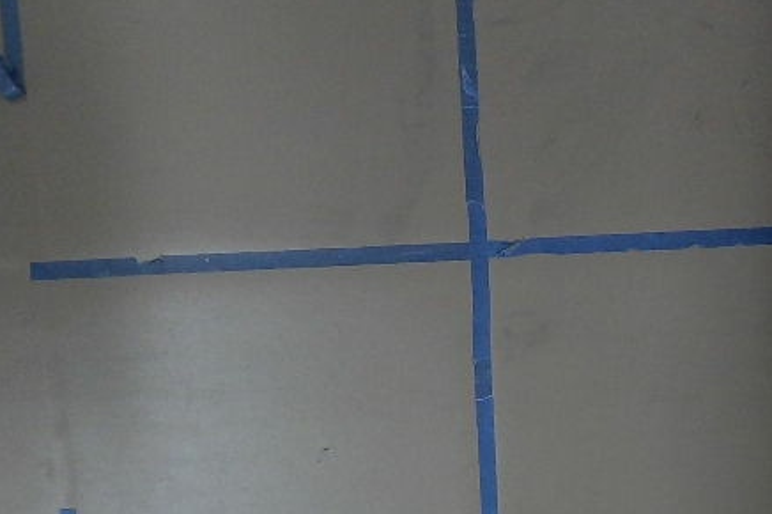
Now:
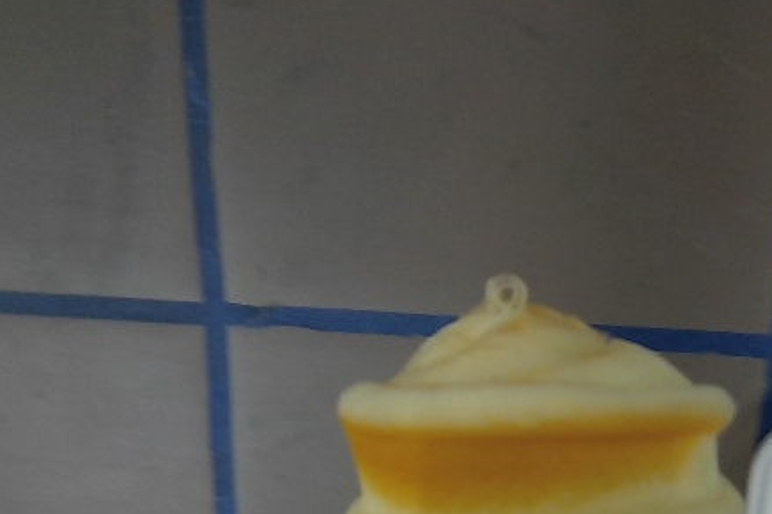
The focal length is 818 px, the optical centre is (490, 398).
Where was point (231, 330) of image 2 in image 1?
[490, 261]
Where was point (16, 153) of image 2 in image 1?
[332, 142]
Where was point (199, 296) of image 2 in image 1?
[466, 238]
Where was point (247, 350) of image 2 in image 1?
[502, 275]
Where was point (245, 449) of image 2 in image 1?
[501, 355]
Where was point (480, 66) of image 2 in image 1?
[668, 51]
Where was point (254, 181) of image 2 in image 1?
[508, 147]
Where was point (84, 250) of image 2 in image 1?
[380, 211]
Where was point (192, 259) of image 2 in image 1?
[462, 210]
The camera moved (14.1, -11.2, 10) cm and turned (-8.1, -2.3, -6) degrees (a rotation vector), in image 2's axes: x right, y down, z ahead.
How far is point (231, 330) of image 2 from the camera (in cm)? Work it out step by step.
In image 1: (490, 261)
Lens distortion: small
Without the rotation = (490, 261) rotated by (8.1, 2.3, 6) degrees = (544, 141)
Parallax in x = 544 − 231 = 313 px
Pixels from centre = 544 − 490 = 54 px
Depth = (focal length × move right − pixels from centre × move ahead) ÷ parallax = (818 × 14.1 − 54 × 10) ÷ 313 = (11533.8 − 540) ÷ 313 = 10993.8 ÷ 313 = 35.1 cm
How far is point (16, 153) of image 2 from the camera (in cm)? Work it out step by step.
In image 1: (332, 142)
Lens distortion: small
Without the rotation = (332, 142) rotated by (8.1, 2.3, 6) degrees = (393, -4)
Parallax in x = 393 − 16 = 377 px
Pixels from centre = 393 − 490 = -97 px
Depth = (focal length × move right − pixels from centre × move ahead) ÷ parallax = (818 × 14.1 − (-97) × 10) ÷ 377 = (11533.8 − (-970)) ÷ 377 = 12503.8 ÷ 377 = 33.2 cm
